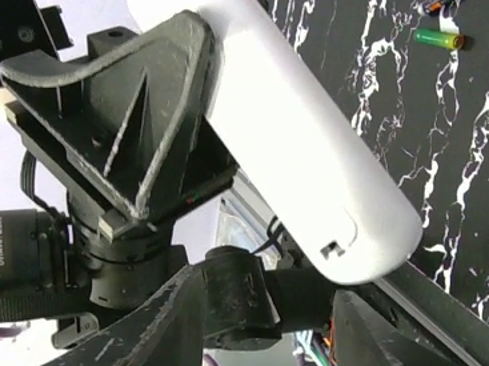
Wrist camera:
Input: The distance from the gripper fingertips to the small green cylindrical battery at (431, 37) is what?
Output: Looks like 0.306 meters.
